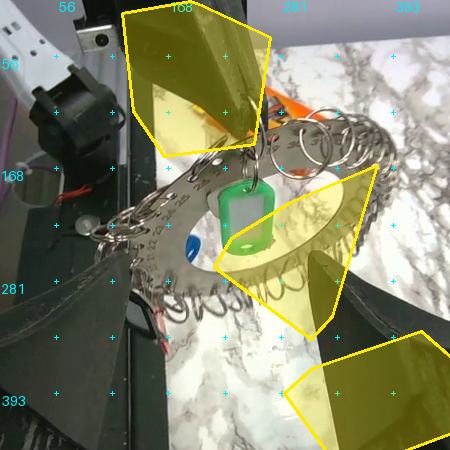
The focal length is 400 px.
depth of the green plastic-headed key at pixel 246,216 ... 16.5 cm.
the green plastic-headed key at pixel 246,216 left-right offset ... Right by 1.2 cm.
